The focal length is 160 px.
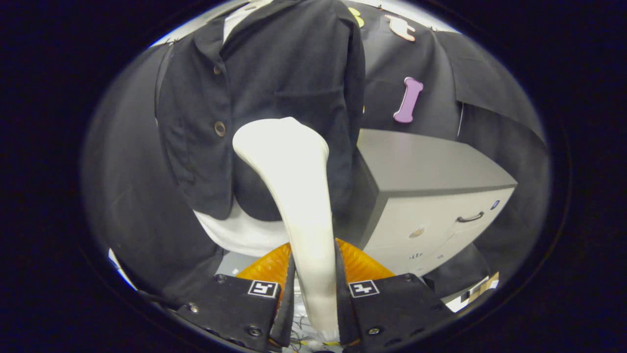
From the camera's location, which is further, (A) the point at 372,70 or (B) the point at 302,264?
(A) the point at 372,70

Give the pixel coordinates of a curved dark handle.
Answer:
[470, 216]

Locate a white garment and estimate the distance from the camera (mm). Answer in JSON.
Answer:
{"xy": [240, 233], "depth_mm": 333}

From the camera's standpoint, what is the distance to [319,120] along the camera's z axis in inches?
8.61

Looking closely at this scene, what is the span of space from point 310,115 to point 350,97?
8.3cm

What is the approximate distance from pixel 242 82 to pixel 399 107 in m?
0.74

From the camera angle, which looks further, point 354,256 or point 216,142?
point 216,142

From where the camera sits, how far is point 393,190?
7.31 inches

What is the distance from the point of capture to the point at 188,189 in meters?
0.27

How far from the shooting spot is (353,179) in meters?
0.28

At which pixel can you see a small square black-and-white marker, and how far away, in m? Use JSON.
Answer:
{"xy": [264, 288], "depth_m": 0.061}

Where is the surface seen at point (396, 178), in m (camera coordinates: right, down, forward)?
(0.111, -0.007, 0.207)

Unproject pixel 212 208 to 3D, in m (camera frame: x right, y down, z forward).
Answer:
(-0.222, 0.061, 0.283)

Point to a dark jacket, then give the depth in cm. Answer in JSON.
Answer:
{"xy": [274, 98], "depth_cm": 19.3}

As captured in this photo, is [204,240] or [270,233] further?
[204,240]

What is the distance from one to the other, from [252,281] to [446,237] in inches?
16.49

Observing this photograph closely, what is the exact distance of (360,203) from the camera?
0.24 meters

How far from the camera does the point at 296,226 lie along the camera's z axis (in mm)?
119

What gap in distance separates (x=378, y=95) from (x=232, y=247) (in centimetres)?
86.7

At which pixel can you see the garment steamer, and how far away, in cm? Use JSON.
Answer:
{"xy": [299, 196], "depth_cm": 12.6}

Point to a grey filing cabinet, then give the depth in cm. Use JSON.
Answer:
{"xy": [426, 171], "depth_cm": 22.9}

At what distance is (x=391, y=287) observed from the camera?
0.193 feet

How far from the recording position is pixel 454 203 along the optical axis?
0.669ft
